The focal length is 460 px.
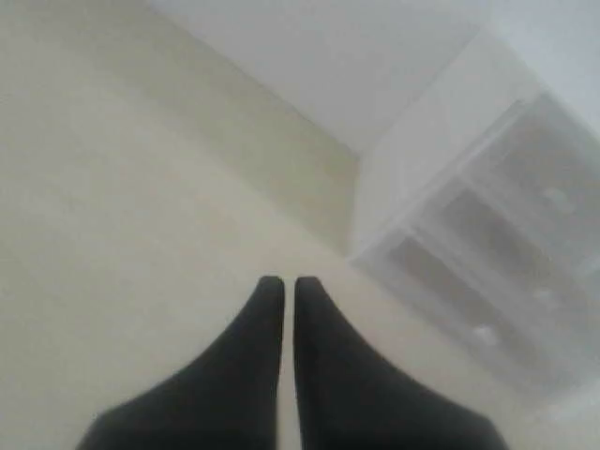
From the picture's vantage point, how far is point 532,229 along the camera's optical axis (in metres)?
0.45

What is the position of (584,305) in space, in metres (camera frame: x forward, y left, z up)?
(0.487, -0.299, -0.106)

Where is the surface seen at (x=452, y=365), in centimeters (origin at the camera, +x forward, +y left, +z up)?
(49.2, -16.3, -17.0)

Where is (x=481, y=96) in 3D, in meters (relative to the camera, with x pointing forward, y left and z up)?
(0.457, -0.180, 0.106)

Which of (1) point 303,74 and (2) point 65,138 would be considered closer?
(2) point 65,138

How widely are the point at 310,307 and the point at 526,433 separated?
1.718 ft

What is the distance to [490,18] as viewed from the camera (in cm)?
54.4

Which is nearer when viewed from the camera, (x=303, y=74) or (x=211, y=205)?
(x=211, y=205)

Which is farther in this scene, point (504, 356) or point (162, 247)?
point (504, 356)

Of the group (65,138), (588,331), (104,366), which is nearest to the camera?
(104,366)

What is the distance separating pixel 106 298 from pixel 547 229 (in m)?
0.39

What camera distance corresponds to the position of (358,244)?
50.1cm

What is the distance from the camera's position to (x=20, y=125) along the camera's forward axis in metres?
0.34

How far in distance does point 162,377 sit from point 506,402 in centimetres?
40.8

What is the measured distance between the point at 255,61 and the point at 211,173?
0.26 m

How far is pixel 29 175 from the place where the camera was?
319 millimetres

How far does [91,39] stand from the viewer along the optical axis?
483 mm

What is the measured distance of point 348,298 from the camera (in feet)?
1.48

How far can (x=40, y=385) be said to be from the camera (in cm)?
23.6

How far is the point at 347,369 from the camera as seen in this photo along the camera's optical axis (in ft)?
0.24

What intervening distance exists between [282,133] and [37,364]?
0.42 meters

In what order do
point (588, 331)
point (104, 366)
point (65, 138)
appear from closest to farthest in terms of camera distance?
point (104, 366)
point (65, 138)
point (588, 331)

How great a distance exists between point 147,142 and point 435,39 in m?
0.39
